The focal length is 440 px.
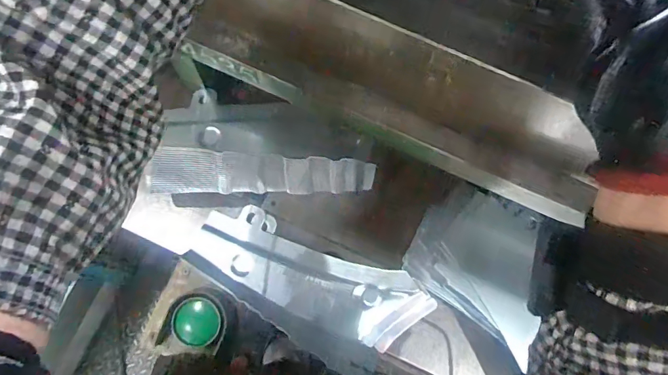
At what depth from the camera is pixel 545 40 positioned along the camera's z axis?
13.55 inches

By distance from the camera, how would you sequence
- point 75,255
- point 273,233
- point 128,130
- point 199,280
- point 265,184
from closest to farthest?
point 75,255, point 128,130, point 265,184, point 273,233, point 199,280

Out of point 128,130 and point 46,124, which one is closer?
point 46,124

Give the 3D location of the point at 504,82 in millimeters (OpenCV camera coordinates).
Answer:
(171, -105, 447)

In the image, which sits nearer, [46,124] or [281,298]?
[46,124]

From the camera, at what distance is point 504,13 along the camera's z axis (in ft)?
1.171

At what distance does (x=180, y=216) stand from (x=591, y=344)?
1.708 feet

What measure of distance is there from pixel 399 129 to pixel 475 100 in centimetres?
8.6

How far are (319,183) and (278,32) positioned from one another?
18.1 centimetres

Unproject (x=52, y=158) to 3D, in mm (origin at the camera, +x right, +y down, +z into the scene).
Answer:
(-131, -13, 207)

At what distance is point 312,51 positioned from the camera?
1.603 feet

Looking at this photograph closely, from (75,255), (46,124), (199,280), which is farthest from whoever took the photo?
(199,280)

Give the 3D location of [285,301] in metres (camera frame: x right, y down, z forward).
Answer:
(-0.066, 0.154, 0.598)

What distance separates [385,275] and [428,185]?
0.450 ft

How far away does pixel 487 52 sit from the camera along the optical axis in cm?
37.6

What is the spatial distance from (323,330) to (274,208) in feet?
0.590

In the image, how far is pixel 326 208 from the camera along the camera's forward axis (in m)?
0.638

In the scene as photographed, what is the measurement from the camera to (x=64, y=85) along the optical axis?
23.8 centimetres

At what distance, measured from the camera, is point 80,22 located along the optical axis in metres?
0.222

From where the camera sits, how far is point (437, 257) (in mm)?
565

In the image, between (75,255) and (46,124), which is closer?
(46,124)

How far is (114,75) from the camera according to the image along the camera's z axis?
253mm

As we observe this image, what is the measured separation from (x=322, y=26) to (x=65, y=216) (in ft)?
1.114
